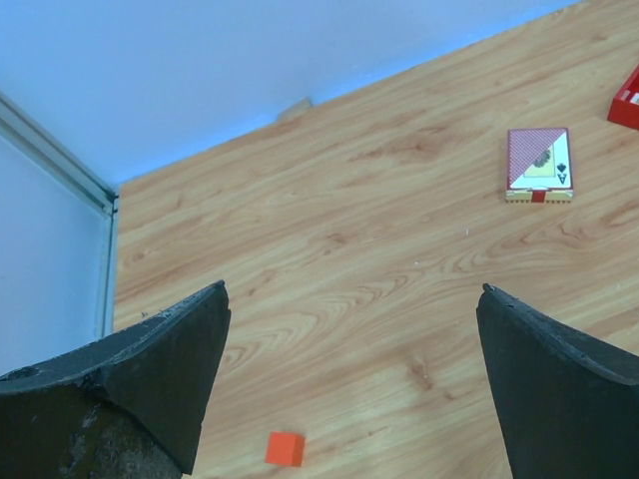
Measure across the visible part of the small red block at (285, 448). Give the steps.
True size ≈ 3.0 cm
Edge pixels: (268, 446), (302, 451)
Size in the image = √((302 − 268)² + (451 − 446)²) = 34 px
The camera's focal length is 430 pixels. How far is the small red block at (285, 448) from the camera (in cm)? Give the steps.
Depth = focal length × true size / size in the image = 430 × 3.0 / 34 = 37.9 cm
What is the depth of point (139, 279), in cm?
54.2
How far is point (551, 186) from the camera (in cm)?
44.4
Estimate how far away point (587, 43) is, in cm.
57.1
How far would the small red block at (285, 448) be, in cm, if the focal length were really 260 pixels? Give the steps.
Depth = focal length × true size / size in the image = 260 × 3.0 / 34 = 22.9 cm
